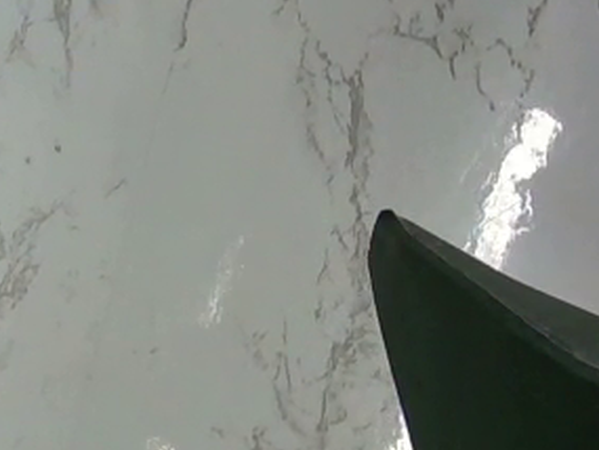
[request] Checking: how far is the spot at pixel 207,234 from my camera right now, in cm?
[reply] About 28.3 cm.
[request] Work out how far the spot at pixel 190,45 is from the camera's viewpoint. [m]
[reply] Somewhere near 0.280 m.
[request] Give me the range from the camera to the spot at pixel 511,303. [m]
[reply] The camera is 0.107 m from the spot at pixel 511,303.
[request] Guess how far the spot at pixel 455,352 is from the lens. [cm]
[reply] I'd say 11.8 cm.
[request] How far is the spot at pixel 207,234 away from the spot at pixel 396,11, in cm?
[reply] Around 10.0 cm.
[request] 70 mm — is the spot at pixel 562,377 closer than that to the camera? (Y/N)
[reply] N
